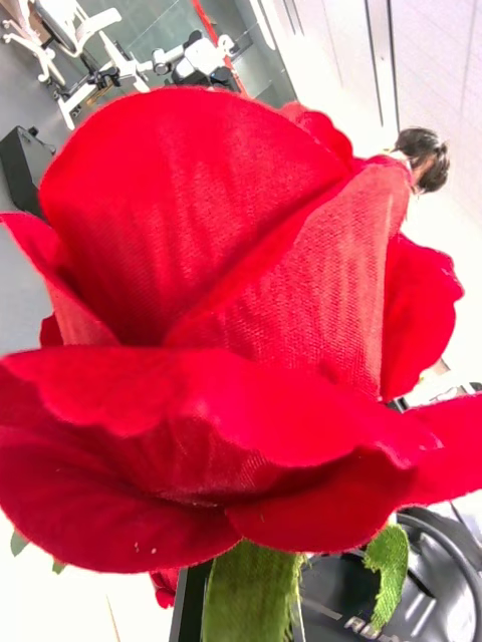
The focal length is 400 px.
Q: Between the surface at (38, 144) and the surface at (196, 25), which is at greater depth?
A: The surface at (196, 25).
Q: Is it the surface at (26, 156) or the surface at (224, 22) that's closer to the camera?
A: That would be the surface at (26, 156).
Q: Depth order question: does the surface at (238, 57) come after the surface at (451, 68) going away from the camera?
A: Yes
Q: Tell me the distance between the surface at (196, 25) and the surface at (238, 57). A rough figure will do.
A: About 3 feet.
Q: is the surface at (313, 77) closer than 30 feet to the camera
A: Yes
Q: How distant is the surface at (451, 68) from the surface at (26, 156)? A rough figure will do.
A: 12 feet or so.
